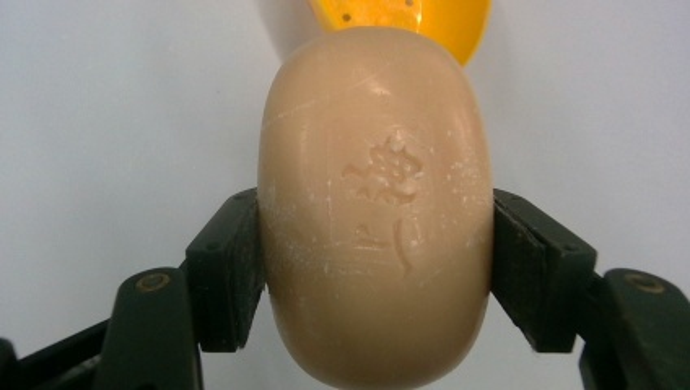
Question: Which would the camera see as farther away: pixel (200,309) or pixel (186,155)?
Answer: pixel (186,155)

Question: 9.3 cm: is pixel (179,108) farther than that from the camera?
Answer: yes

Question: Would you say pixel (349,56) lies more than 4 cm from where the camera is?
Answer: yes

